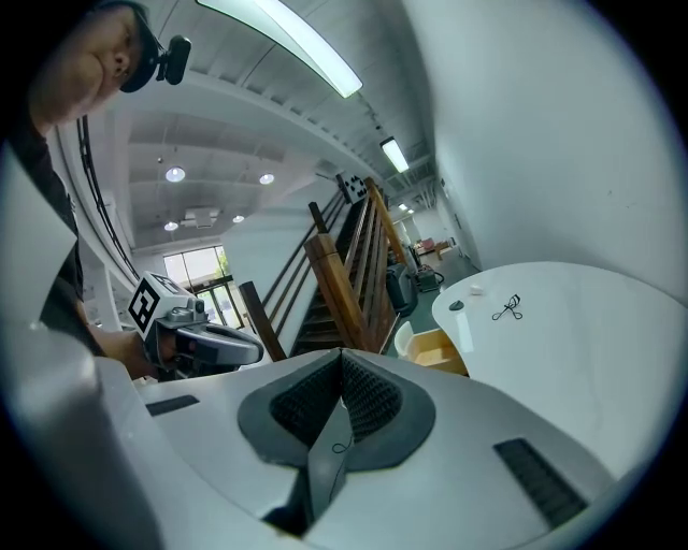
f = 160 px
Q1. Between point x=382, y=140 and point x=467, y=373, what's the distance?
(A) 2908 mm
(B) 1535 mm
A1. A

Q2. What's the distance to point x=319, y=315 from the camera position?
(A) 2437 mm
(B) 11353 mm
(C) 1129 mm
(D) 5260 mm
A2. A

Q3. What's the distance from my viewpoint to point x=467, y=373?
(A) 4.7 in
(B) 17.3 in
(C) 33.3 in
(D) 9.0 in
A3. B

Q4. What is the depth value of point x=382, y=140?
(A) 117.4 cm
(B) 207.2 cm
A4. B

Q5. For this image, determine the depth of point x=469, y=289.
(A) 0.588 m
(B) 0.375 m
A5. A

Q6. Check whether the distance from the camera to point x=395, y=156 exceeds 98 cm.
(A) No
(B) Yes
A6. B

